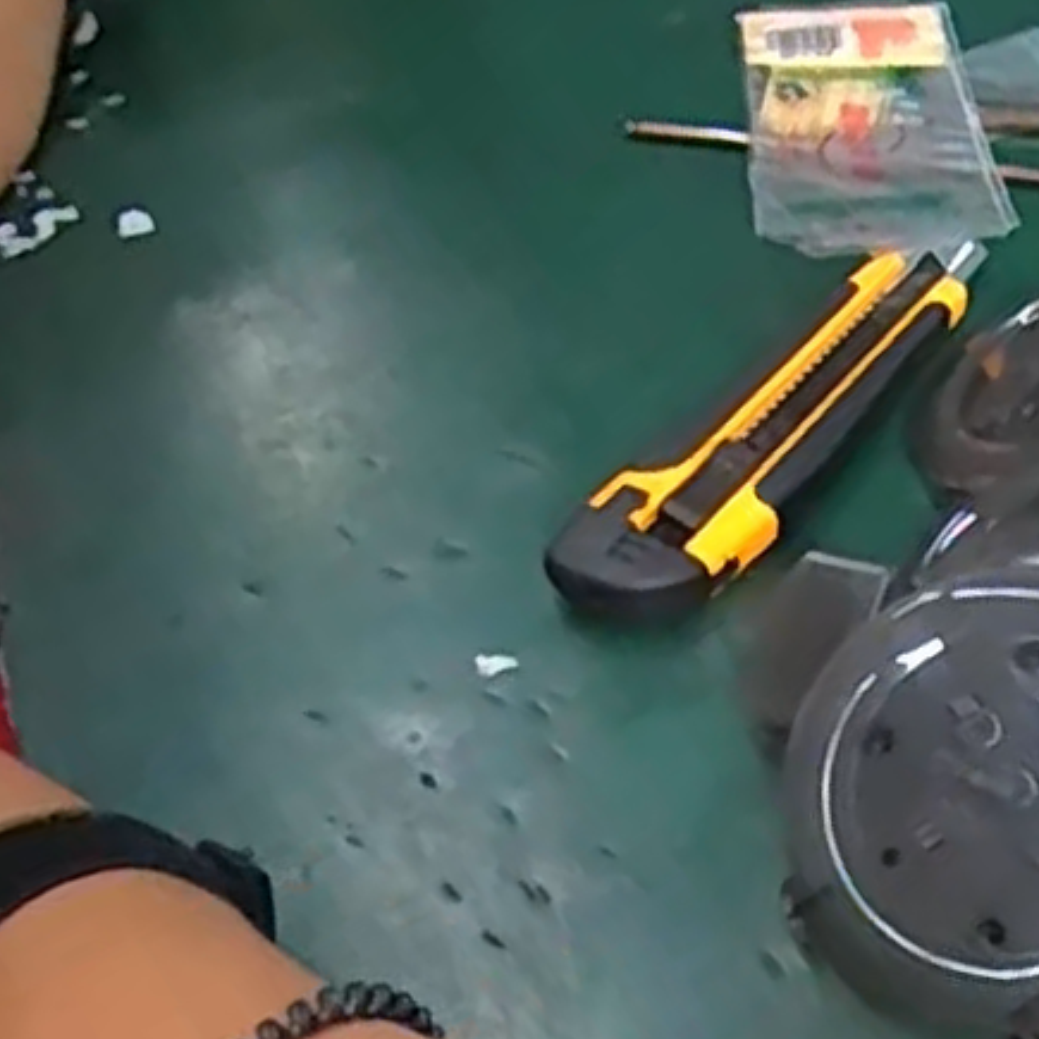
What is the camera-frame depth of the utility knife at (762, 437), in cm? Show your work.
Edges: (568, 606), (984, 254)
True size across the view ≈ 13.8 cm
Size in the image = √((984 - 568)² + (606 - 254)²) = 545 px
Focal length ≈ 1490 px
Depth = focal length · true size / size in the image = 1490 · 13.8 / 545 = 37.7 cm
